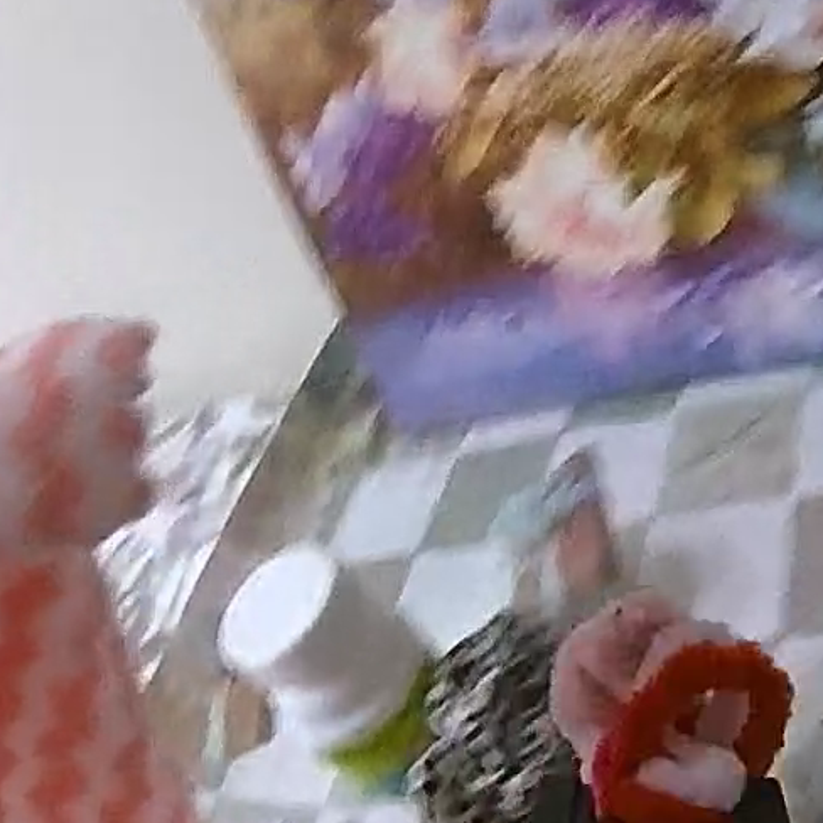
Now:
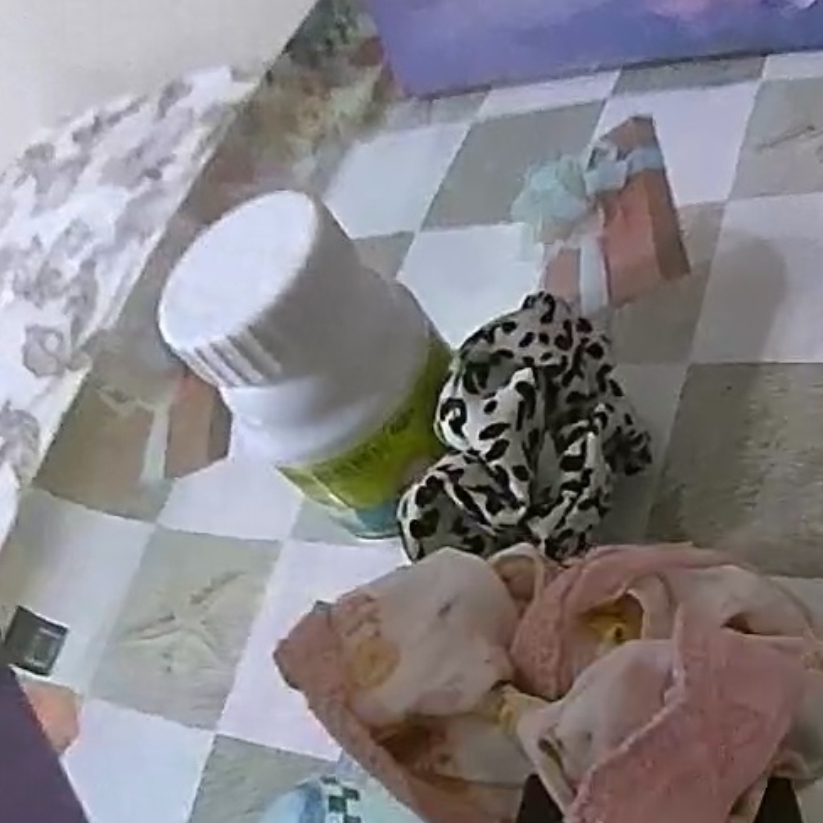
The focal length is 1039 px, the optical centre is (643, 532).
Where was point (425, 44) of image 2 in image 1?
[413, 385]
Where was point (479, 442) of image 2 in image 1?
[462, 727]
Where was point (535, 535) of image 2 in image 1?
[507, 792]
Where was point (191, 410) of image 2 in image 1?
[241, 706]
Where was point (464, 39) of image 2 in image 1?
[444, 382]
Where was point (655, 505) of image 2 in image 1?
hidden
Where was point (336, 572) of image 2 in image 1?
out of view
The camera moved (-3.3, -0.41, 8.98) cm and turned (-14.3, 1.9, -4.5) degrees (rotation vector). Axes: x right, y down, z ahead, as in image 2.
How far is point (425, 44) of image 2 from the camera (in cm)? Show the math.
In image 1: (413, 385)
Lens distortion: too large to triangulate
Depth by eye ~ 40.2 cm
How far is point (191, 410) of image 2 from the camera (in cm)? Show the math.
In image 1: (241, 706)
Lens distortion: too large to triangulate
Depth by eye ~ 36.3 cm
